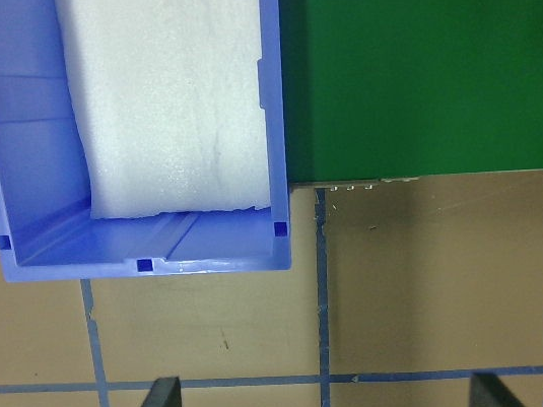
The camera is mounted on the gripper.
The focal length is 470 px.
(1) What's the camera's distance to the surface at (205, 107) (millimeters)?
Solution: About 404 mm
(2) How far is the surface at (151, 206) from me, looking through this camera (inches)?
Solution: About 16.7 in
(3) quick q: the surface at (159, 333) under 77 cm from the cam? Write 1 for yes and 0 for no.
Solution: 1
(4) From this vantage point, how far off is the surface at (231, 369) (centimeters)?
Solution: About 49.8 cm
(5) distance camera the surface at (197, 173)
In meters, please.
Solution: About 0.417 m
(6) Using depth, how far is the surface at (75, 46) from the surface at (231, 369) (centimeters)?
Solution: About 34.5 cm
